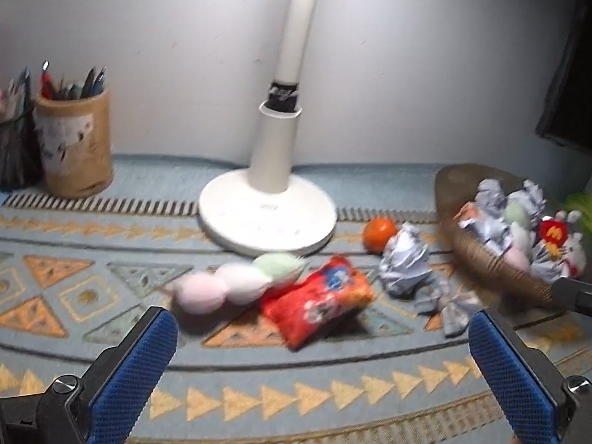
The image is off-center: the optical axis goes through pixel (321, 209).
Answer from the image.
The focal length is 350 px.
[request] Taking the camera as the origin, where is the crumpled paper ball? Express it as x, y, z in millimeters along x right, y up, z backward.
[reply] (78, -52, -319)
